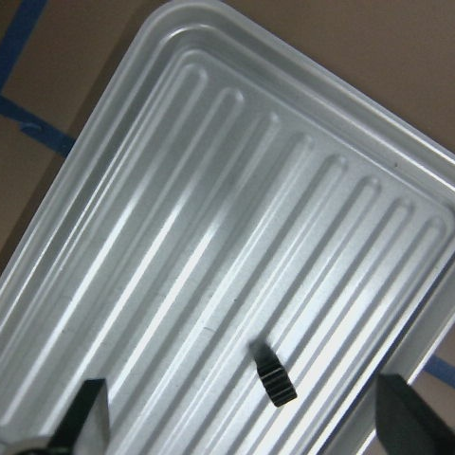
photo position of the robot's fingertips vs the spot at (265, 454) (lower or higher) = higher
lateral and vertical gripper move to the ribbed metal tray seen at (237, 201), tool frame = right 0.3cm, then up 6.4cm
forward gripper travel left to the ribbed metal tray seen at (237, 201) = 6.1cm
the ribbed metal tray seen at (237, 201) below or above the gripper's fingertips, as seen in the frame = above
